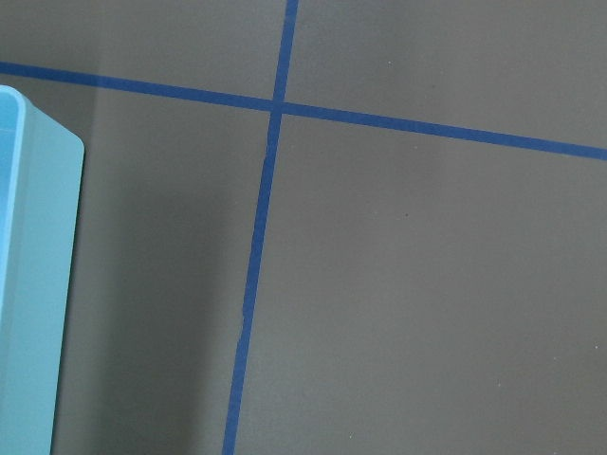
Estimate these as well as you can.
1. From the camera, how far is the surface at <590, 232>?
40.2 cm
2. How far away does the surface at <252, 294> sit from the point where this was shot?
38.6 cm
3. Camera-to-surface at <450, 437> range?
39.3 cm
